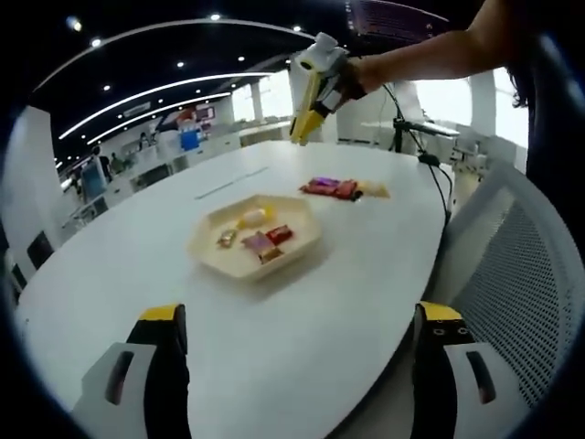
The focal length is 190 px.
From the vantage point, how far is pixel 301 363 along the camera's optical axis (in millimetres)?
143

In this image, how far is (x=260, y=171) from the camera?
655 mm

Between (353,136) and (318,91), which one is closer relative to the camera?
(318,91)

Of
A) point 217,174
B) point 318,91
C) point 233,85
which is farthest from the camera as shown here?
point 233,85

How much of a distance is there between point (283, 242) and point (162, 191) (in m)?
0.699

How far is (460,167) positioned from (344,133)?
3.024m

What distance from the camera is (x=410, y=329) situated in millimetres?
152

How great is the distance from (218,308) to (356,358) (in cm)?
16.3

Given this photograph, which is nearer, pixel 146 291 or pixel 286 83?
pixel 146 291

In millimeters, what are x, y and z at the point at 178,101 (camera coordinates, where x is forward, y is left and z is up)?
(4438, 3916, 3963)

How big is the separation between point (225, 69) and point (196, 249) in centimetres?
593.3

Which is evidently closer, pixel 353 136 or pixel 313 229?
pixel 313 229

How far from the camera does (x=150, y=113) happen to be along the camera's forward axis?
4.002 metres

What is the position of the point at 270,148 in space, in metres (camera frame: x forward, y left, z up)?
(1.029, 0.164, 0.420)

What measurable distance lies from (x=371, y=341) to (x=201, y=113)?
18.699 ft

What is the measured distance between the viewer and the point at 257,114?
5.210 m

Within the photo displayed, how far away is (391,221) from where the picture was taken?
316mm

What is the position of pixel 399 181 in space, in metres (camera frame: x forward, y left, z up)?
(0.468, -0.274, 0.113)

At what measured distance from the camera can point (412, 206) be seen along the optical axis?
0.354m

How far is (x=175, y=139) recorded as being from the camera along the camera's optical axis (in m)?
1.971

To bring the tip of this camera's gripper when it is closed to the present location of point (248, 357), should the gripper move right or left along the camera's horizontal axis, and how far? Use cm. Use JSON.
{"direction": "left", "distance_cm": 4.7}

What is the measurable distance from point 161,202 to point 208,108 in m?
5.174

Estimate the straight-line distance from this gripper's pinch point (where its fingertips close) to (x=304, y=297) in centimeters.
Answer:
9.2

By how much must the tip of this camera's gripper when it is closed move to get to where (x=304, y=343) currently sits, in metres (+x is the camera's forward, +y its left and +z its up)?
(0.036, -0.008, -0.065)

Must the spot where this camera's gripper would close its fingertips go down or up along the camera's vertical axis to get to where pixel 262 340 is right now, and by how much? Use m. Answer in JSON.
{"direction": "down", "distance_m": 0.067}

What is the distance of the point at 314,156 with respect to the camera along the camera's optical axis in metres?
0.750

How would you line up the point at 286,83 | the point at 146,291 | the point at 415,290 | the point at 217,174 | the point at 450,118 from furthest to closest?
the point at 286,83, the point at 450,118, the point at 217,174, the point at 146,291, the point at 415,290
